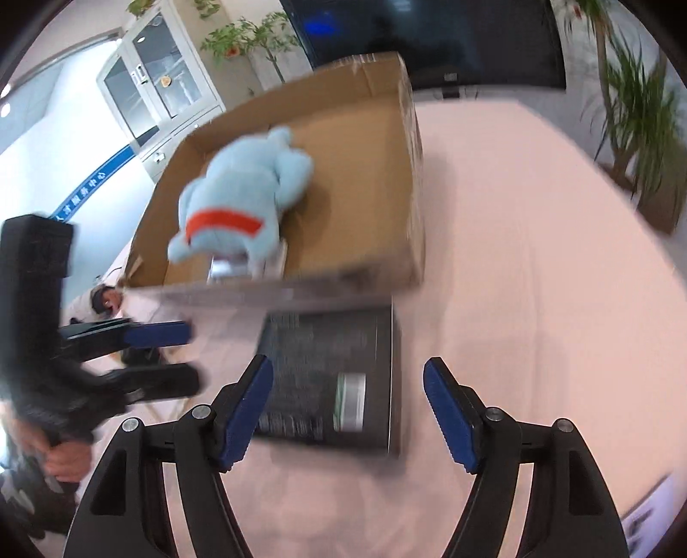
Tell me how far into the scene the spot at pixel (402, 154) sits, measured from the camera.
31 cm

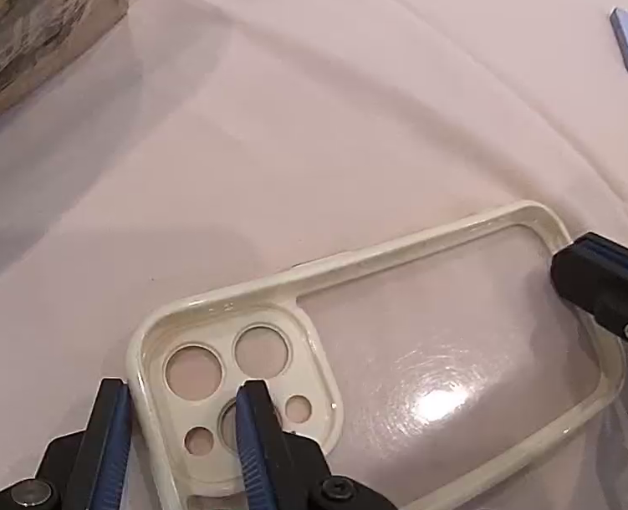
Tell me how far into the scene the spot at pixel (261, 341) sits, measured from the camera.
14 cm

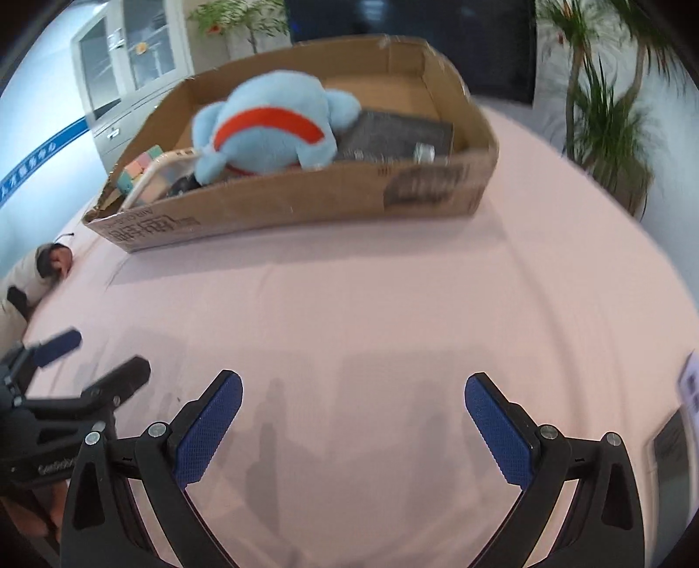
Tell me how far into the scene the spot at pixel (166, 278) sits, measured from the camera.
21 cm

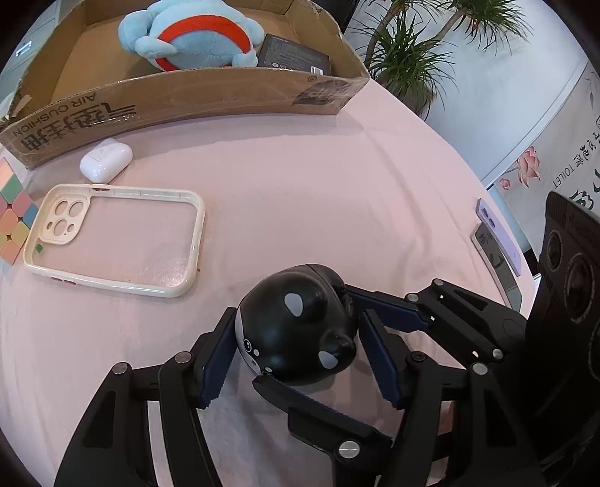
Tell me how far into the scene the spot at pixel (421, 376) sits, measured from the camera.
6 cm

